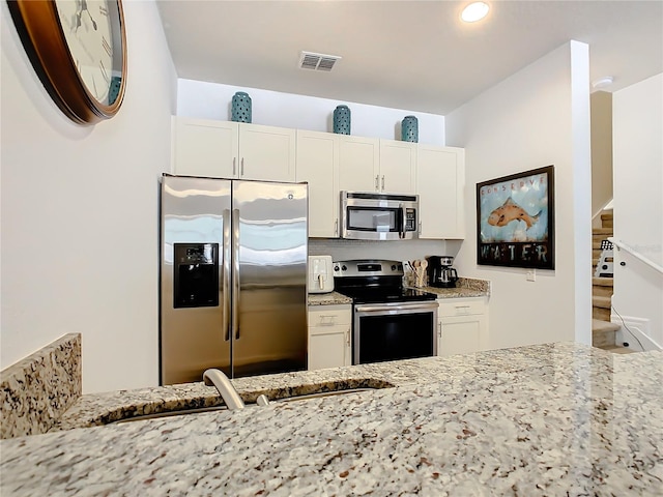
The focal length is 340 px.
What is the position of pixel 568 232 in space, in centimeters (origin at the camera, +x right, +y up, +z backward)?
(156, 11, -226)

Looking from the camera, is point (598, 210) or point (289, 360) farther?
point (598, 210)

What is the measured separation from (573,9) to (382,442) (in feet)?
8.39

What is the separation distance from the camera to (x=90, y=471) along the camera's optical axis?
1.22 feet

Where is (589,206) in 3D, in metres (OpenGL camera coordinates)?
(1.73, 0.28, -2.29)

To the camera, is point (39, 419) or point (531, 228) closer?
point (39, 419)

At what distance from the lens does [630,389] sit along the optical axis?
2.02 ft

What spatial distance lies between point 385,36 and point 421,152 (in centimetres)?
115

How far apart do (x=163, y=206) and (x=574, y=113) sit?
2.66m

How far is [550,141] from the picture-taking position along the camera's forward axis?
7.82ft

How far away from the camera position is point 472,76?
8.95ft

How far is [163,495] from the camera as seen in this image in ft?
1.11

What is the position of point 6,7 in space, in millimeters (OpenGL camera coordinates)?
(-580, 430, -610)

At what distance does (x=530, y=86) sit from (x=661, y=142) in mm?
1555

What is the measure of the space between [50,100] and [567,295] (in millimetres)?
2723

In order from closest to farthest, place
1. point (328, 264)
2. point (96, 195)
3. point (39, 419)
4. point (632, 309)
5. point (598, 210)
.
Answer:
point (39, 419)
point (96, 195)
point (328, 264)
point (632, 309)
point (598, 210)

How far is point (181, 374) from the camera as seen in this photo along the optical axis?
2.03m

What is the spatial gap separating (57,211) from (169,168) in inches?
70.5

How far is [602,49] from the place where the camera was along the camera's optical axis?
234 cm

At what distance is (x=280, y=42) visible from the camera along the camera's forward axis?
2.29 m

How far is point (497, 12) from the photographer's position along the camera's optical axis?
1.96m

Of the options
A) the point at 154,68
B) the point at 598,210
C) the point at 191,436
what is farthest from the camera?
the point at 598,210

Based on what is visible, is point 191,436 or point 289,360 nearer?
point 191,436
